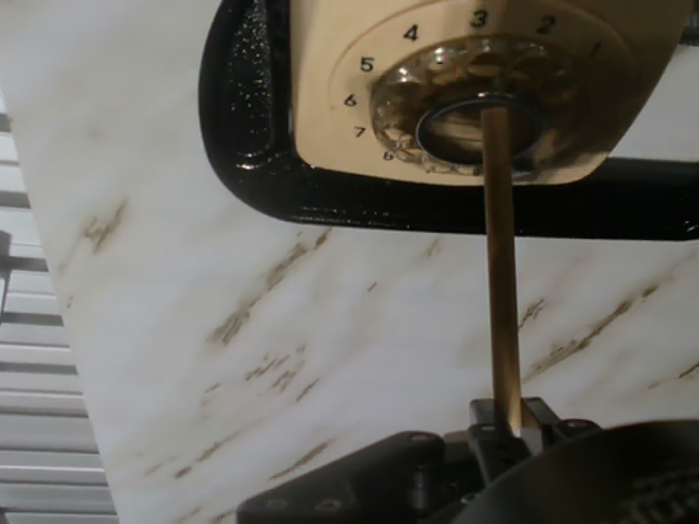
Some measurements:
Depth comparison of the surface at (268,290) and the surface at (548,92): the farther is the surface at (268,290).
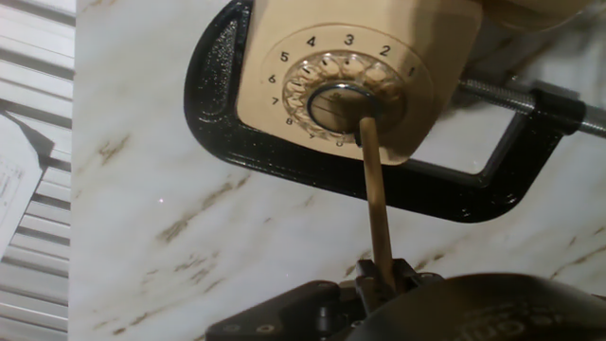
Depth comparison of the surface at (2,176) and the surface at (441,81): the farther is the surface at (2,176).
